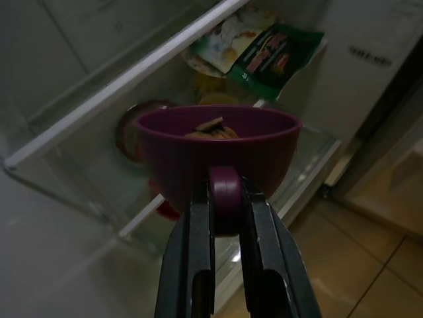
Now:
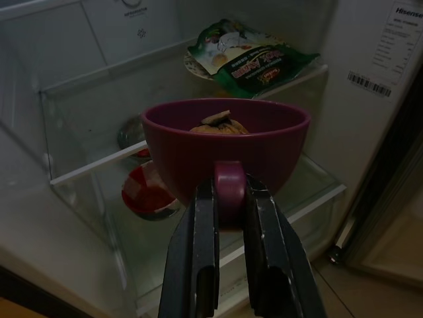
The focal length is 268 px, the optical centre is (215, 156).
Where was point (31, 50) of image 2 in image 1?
[4, 81]
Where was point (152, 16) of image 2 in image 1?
[127, 4]
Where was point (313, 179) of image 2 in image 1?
[308, 138]
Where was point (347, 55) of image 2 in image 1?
[348, 30]
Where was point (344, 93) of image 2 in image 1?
[342, 65]
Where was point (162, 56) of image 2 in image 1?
[143, 46]
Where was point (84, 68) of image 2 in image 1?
[67, 82]
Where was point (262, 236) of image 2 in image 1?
on the gripper
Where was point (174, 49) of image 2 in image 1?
[153, 35]
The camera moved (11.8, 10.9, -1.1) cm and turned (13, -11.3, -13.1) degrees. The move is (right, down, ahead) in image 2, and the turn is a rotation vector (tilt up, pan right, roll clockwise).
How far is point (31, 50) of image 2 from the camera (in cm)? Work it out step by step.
Match in image 1: (4, 81)
Lens distortion: small
Corrected for the turn = (4, 81) rotated by (-13, 11.3, 13.1) degrees = (98, 115)
Parallax in x = 98 - 31 = 67 px
Pixels from centre = 98 - 215 = -117 px
Depth = (focal length × move right - pixels from centre × move ahead) / parallax = (268 × 11.8 - (-117) × (-1.1)) / 67 = (3162.4 - 128.7) / 67 = 3033.7 / 67 = 45.3 cm
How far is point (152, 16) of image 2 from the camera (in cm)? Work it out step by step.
Match in image 1: (127, 4)
Lens distortion: small
Corrected for the turn = (127, 4) rotated by (-13, 11.3, 13.1) degrees = (213, 71)
Parallax in x = 213 - 152 = 61 px
Pixels from centre = 213 - 215 = -2 px
Depth = (focal length × move right - pixels from centre × move ahead) / parallax = (268 × 11.8 - (-2) × (-1.1)) / 61 = (3162.4 - 2.2) / 61 = 3160.2 / 61 = 51.8 cm
